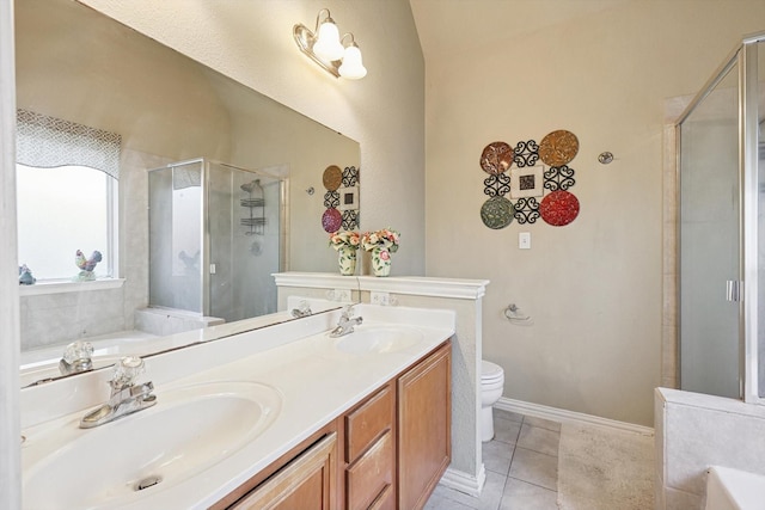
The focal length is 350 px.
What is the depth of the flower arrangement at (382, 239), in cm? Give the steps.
Opposite edges: (361, 239), (399, 241)
Actual size ≈ 21.6 cm
Size in pixels = √((399 - 361)² + (241 - 239)²) = 38 px
Distance from the camera = focal length × actual size / size in pixels = 350 × 21.6 / 38 = 198.9 cm
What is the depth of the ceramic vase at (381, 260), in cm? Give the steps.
Opposite edges: (381, 247), (381, 277)
Actual size ≈ 16.4 cm
Size in pixels = 277 - 247 = 30 px
Distance from the camera = focal length × actual size / size in pixels = 350 × 16.4 / 30 = 191.3 cm
